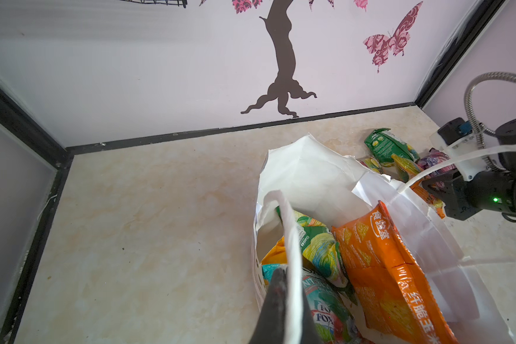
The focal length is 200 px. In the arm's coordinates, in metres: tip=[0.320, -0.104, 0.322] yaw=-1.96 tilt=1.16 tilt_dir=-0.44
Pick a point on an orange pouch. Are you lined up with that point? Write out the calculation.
Orange pouch: pixel (380, 259)
Going straight down, the gripper lands at: (263, 325)
Gap right in the image ~ 0.115 m
Gap up in the image ~ 0.042 m
Image right, in the arm's axes = (cos(yaw), sin(yaw)) = (cos(-1.96), sin(-1.96)) = (-0.379, -0.925)
Image up, in the arm's axes = (-sin(yaw), cos(yaw)) = (0.925, -0.379)
Move = gap right * image right + gap up * image up = 0.115 * (-0.379, -0.925) + 0.042 * (0.925, -0.379) = (-0.005, -0.122) m
New position = tip + move = (0.320, -0.104) + (-0.005, -0.122) = (0.315, -0.226) m
Length of the move = sqrt((-0.005)**2 + (-0.122)**2) = 0.122 m
Lined up (within 0.02 m)? 0.122 >= 0.02, so no
